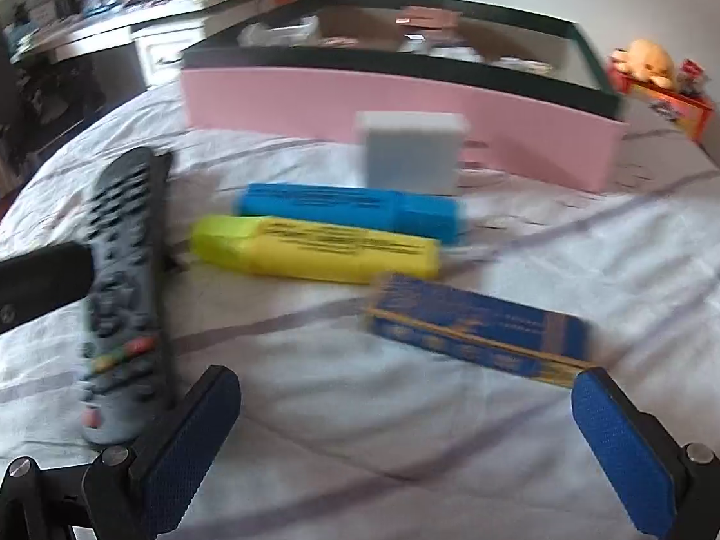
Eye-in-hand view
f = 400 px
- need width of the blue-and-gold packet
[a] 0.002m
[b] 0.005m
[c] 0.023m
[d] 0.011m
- [c]
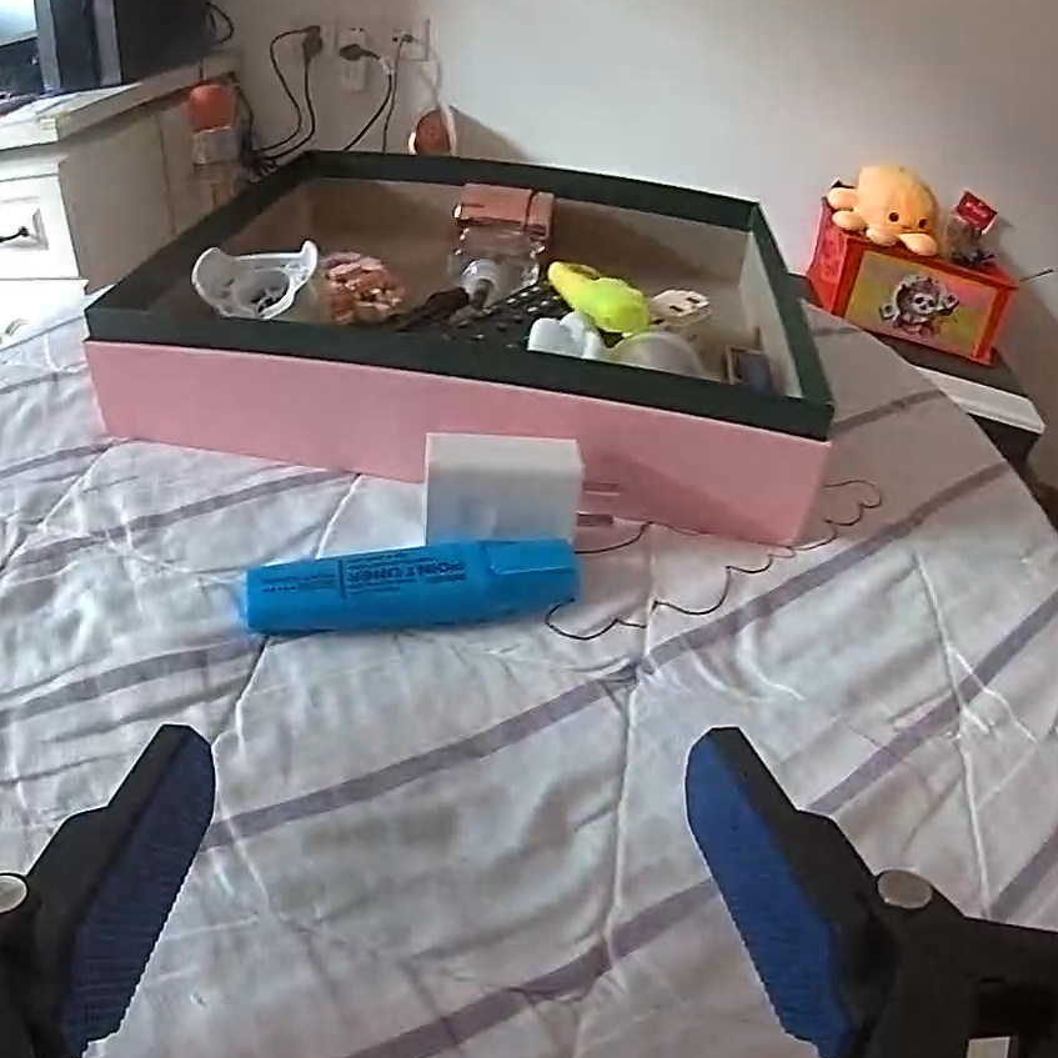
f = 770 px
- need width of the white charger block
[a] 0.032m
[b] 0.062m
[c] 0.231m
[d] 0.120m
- [a]
